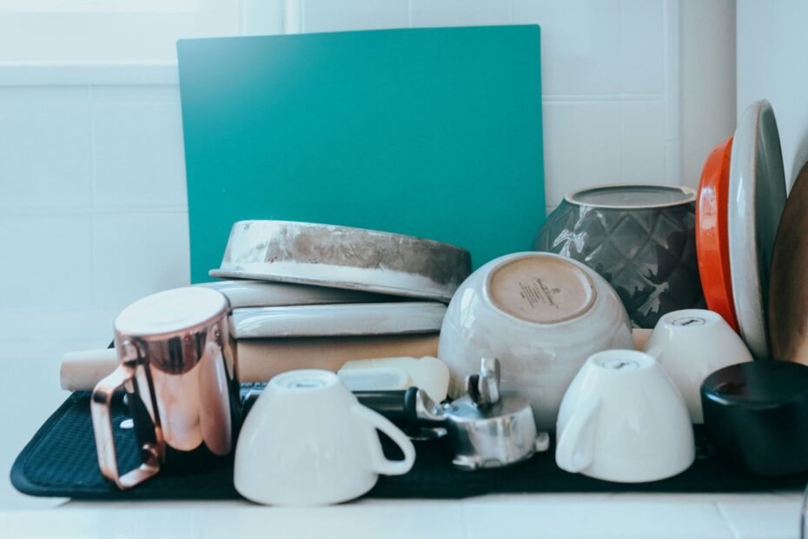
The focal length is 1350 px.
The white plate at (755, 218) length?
Around 19.9 cm
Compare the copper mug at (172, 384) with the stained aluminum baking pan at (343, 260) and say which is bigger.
The stained aluminum baking pan
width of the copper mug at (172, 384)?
Around 9.4 cm
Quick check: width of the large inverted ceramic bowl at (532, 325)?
Around 14.4 cm
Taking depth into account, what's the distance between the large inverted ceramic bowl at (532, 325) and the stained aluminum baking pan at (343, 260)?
Around 19.1 cm
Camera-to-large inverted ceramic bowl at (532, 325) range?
Around 103.1 cm
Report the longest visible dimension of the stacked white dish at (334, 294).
Around 21.0 cm
